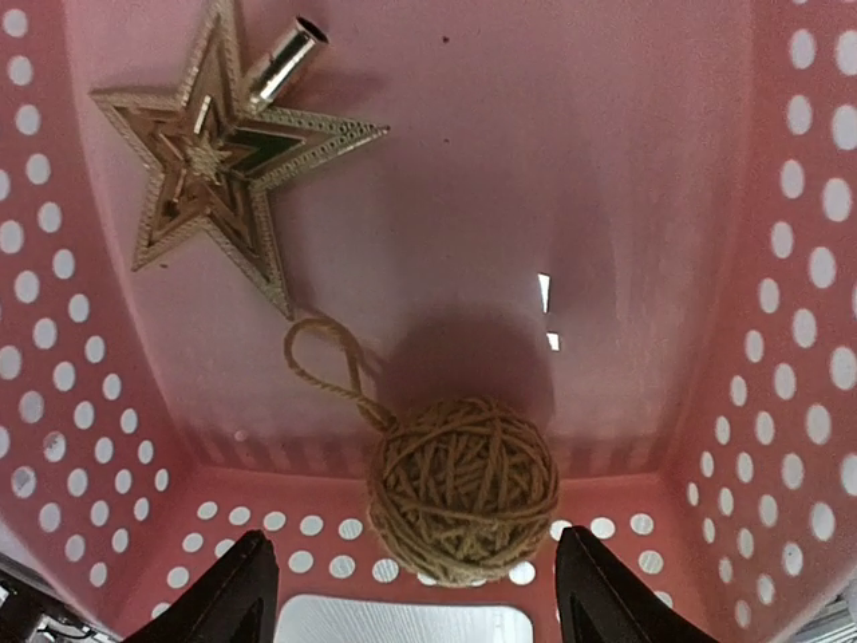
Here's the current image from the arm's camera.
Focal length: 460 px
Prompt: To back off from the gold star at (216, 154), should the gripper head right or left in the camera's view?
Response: Right.

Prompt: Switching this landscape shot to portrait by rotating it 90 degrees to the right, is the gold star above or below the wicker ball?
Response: Above.

